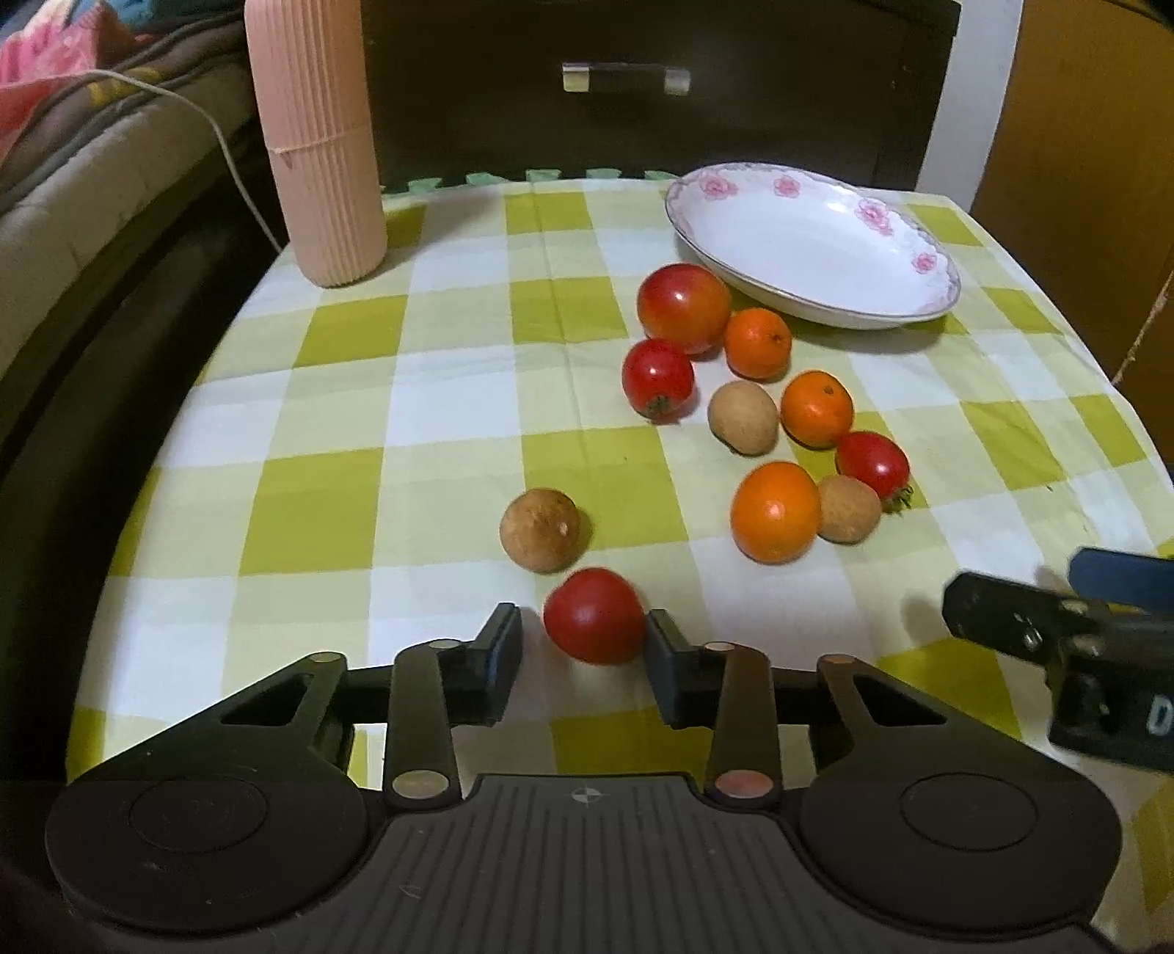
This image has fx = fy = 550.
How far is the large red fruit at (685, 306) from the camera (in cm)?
24.9
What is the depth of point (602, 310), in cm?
27.0
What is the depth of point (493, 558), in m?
0.186
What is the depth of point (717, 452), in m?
0.219
